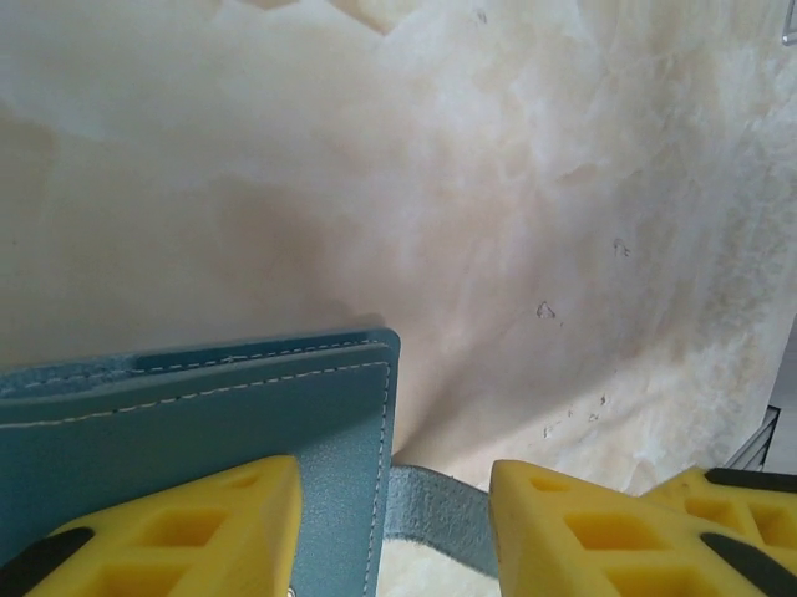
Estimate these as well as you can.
left/right + up/down from the tool axis to the card holder near (187, 417)
Options: left: 3.3 centimetres / down: 2.2 centimetres | left: 3.3 centimetres / up: 2.2 centimetres | right: 3.3 centimetres / down: 2.2 centimetres | right: 3.3 centimetres / up: 2.2 centimetres
=> left: 3.3 centimetres / up: 2.2 centimetres
Compute the depth of the card holder near (187, 417) in camera coordinates.
Options: 7.8 centimetres | 25.1 centimetres | 14.0 centimetres
=> 7.8 centimetres
